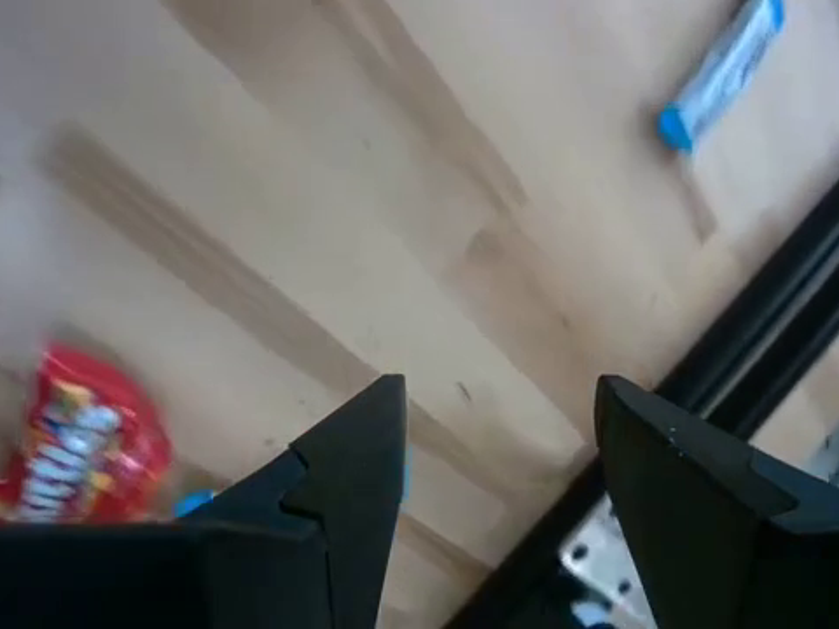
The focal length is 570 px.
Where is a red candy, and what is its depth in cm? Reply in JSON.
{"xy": [90, 462], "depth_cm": 17.9}
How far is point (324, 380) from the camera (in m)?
0.231
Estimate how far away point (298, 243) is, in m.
0.210
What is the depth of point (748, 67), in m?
0.260
